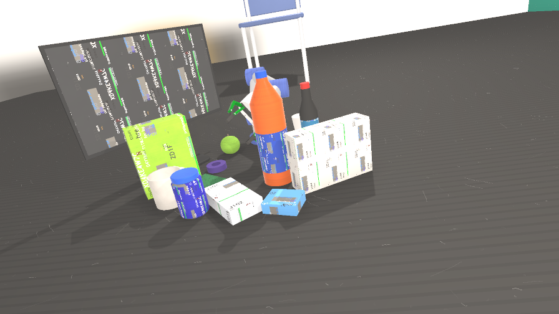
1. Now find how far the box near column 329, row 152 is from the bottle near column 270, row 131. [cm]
~16.2 cm.
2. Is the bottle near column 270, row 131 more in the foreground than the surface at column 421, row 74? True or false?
True.
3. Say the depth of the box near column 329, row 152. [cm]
~83.3 cm.
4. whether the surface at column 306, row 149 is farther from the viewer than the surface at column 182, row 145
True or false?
False.
